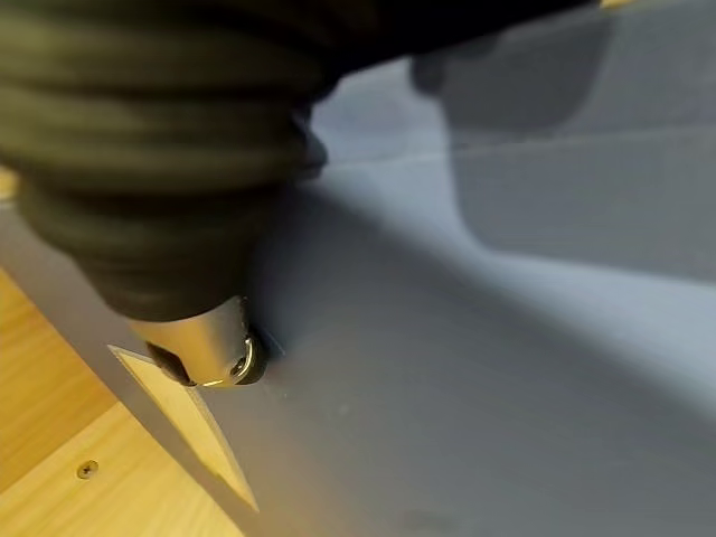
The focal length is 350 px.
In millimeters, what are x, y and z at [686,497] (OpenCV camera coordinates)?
(84, 51, 84)

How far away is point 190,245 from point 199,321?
0.070 feet

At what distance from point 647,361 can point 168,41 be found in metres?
0.116

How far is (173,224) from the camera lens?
0.060 meters

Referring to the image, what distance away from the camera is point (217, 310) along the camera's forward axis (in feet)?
0.257

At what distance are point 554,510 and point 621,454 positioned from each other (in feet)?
0.115

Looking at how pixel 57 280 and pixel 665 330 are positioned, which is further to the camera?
pixel 57 280

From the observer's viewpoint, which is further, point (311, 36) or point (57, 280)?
point (57, 280)

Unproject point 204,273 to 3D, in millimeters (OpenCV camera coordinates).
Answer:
(-27, -2, 70)

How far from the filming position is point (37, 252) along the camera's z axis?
0.165m

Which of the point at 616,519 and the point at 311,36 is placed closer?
the point at 311,36

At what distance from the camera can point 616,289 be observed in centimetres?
5.2

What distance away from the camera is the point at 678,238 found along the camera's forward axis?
0.042 meters

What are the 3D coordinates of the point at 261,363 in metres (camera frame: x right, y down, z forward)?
(-0.022, 0.022, 0.098)

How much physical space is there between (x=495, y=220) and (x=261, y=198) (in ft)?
0.131

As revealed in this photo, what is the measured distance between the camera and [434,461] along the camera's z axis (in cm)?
12.4

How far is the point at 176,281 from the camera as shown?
0.069 meters

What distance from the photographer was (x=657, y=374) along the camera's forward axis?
7.5cm

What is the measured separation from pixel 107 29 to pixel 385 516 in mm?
194

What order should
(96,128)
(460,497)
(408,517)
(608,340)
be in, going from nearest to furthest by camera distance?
(96,128) → (608,340) → (460,497) → (408,517)

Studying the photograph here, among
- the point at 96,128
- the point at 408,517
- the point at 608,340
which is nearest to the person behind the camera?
the point at 96,128

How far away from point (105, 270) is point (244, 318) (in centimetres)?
3.2

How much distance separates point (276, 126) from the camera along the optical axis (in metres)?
0.057
